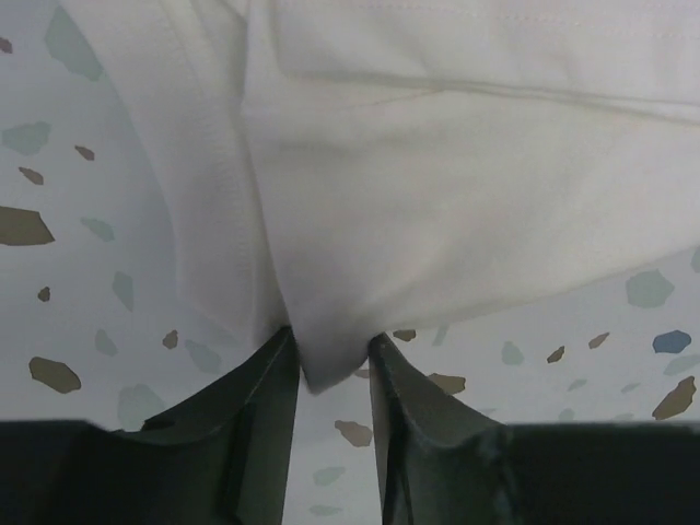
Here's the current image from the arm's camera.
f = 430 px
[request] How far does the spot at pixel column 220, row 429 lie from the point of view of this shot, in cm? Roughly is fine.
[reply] 7 centimeters from the camera.
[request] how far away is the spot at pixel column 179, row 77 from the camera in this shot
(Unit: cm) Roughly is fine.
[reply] About 11 centimeters from the camera.
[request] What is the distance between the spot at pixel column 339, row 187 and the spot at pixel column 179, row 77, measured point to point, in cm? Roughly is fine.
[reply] approx 5 centimeters
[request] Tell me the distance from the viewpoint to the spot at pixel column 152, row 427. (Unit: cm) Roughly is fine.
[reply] Maybe 7 centimeters.
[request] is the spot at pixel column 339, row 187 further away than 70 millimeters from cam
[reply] Yes
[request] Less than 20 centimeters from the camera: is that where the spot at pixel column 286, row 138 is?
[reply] Yes
